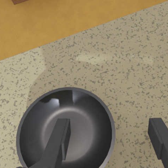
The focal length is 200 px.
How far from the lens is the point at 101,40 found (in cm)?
22.9

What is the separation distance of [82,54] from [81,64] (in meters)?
0.013

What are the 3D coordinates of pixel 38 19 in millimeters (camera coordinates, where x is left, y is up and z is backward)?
(309, 437, -1355)

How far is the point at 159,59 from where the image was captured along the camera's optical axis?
0.689 feet

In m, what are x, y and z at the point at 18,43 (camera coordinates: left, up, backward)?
(0.414, 0.258, -1.288)

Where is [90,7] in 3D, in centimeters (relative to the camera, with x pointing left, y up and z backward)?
(-4.6, 53.0, -135.2)

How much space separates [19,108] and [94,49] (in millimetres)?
102

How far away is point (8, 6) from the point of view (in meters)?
1.435

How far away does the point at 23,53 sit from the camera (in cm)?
23.3

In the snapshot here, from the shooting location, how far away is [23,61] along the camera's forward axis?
22.8cm

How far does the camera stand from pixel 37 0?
1430 mm

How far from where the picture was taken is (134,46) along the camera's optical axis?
22.0cm

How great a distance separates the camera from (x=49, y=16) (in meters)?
1.355

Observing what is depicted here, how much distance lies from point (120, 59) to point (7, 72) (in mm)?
126

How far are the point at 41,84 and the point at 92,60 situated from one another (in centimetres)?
6.1

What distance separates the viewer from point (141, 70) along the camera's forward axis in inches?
8.16
